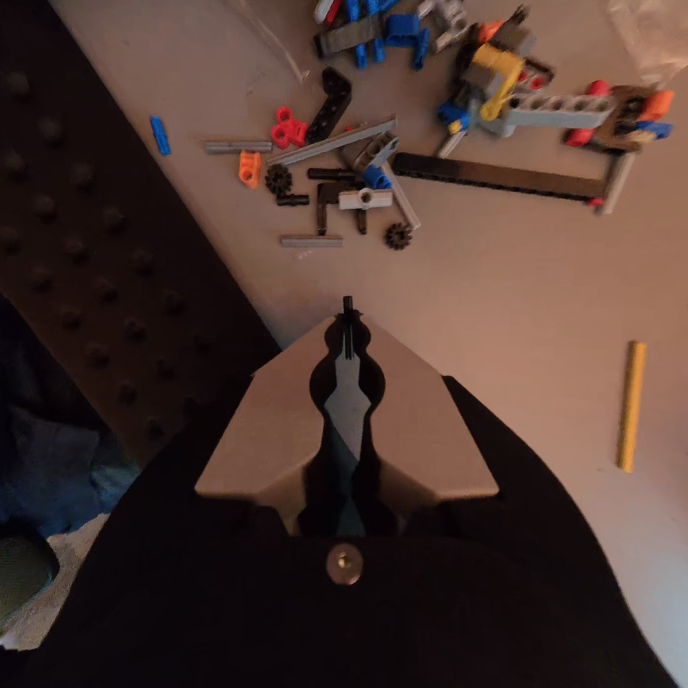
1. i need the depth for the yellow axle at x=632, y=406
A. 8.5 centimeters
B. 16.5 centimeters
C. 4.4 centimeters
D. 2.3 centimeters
B
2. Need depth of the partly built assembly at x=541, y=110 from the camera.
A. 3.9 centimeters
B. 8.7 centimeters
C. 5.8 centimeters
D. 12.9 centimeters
D
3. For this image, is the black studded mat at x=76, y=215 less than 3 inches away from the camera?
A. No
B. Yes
A
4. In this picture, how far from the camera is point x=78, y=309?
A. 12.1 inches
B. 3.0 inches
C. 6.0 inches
C
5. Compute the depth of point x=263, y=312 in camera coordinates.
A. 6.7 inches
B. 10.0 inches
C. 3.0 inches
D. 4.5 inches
A
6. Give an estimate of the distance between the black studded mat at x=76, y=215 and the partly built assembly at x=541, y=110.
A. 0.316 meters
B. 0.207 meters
B
